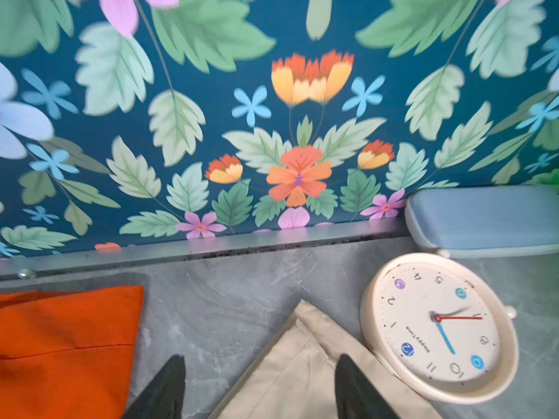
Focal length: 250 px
- Measuring x from the photo's centre, increasing to the left, is the orange shorts @ 22,360's horizontal error negative or positive?
A. positive
B. negative
- A
- Nudging the cream clock sideways with fingers on its right side in the camera's view: away from the gripper or toward the gripper?
A. away from the gripper
B. toward the gripper
- B
